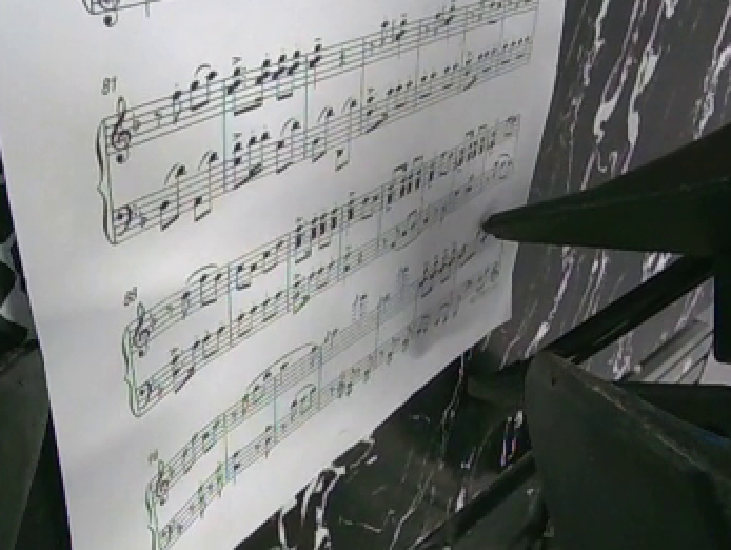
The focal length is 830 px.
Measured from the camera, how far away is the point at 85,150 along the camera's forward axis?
14.0 centimetres

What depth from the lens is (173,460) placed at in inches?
7.48

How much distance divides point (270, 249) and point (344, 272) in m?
0.037

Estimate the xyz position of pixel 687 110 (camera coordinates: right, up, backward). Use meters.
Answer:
(0.176, 0.090, -0.466)

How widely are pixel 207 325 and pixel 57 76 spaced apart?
0.071 m

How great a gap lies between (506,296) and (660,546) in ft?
0.780

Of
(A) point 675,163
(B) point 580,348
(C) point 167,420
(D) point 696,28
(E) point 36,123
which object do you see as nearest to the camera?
(E) point 36,123

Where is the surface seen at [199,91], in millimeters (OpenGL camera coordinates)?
(-32, 35, -158)

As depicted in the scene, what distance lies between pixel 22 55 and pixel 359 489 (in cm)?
20.0

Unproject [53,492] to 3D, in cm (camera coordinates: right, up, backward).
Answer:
(-6.3, -4.4, -16.2)

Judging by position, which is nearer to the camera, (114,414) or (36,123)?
(36,123)

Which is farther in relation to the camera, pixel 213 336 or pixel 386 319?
pixel 386 319

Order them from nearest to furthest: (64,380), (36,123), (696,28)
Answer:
(36,123) → (64,380) → (696,28)

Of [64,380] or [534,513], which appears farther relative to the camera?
[534,513]

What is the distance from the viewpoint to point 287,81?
17.9 cm

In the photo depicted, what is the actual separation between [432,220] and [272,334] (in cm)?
7.4

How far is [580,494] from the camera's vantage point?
0.124 meters

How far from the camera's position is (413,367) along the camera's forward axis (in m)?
0.284

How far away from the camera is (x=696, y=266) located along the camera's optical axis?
1.055 ft

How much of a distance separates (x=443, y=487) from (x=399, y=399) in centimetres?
8.4

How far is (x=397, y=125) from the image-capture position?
223 mm

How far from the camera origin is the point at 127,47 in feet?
0.461

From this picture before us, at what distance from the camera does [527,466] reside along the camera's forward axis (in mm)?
455
